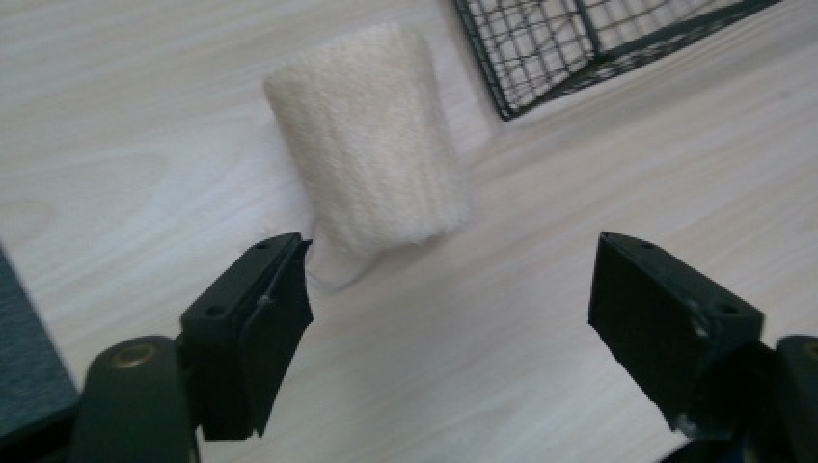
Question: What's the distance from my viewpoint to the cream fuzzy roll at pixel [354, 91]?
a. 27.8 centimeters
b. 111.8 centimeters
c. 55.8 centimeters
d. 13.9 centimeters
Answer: d. 13.9 centimeters

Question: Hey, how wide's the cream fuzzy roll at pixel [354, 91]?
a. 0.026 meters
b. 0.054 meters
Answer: b. 0.054 meters

